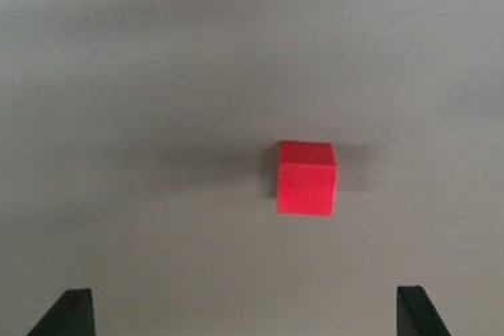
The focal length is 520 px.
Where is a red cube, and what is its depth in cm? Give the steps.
Location: (308, 162)
Edges: (305, 215), (308, 142)
Span in pixels = √((308 − 305)² + (215 − 142)²) = 73 px
Physical span ≈ 4.7 cm
Depth = focal length × physical span / span in pixels = 520 × 4.7 / 73 = 33.5 cm
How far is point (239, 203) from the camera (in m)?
0.359
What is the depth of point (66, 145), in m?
0.344
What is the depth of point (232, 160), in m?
0.348
